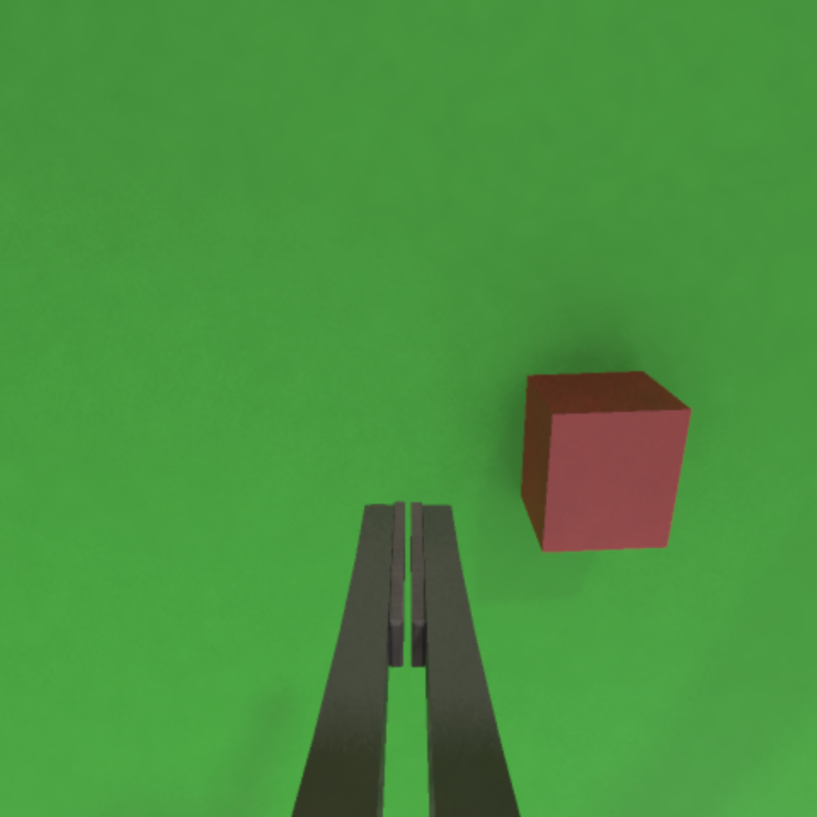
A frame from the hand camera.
- need to line up on pixel (x=504, y=537), how much each way
A rough figure will do. Spell it out.
- Right by thirty-nine millimetres, then down by eighty-one millimetres
- For pointing straight at pixel (x=261, y=74), is the needed shift up or down in the camera frame?
- Up
- Please check if the fingers are aligned to the block at (x=601, y=460) within 30 millimetres. True or false?
- False
- Left of the end effector or right of it, where's pixel (x=261, y=74)?
- Left
- What's the depth to the block at (x=601, y=460)? A rough figure will do. Spell it out.
- One hundred seventy-seven millimetres
- would 200 millimetres of forward travel leave the gripper short of pixel (x=261, y=74)
True or false?
- False
